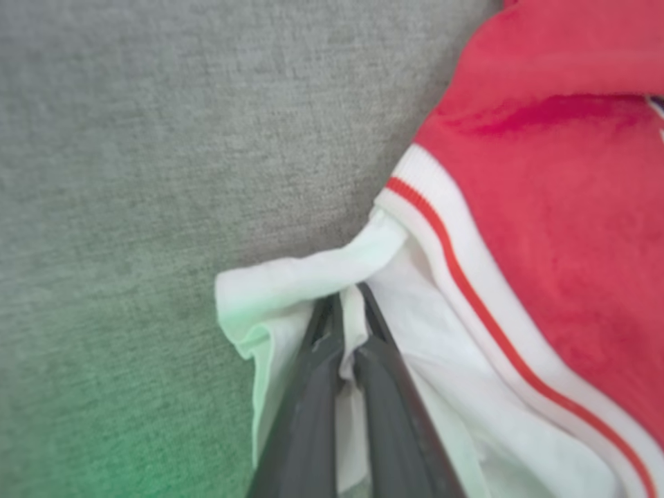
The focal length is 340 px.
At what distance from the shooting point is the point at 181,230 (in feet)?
0.29

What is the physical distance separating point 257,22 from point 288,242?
0.212ft

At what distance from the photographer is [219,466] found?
9.2cm

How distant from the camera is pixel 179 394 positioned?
0.295 feet

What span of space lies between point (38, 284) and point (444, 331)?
0.354ft

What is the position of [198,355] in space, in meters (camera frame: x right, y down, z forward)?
(-0.034, 0.028, 0.090)

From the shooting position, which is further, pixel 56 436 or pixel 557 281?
pixel 557 281

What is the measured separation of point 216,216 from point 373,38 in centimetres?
7.2

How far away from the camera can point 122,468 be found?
88 millimetres

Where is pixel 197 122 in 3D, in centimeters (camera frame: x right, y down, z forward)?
(-3.6, -3.4, 9.2)

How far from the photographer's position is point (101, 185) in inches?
3.44

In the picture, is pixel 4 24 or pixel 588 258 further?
pixel 588 258

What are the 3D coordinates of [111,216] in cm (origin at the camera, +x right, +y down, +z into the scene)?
(-5.6, -0.8, 8.7)

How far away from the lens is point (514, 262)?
0.11 metres

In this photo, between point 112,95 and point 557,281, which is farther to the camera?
point 557,281

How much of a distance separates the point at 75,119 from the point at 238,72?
0.142 ft

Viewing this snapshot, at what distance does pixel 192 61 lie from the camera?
3.66 inches

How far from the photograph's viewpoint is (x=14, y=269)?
0.275 ft

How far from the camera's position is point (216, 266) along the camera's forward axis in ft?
0.30

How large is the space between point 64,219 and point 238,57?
0.06 meters

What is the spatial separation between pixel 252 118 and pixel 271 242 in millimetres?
35
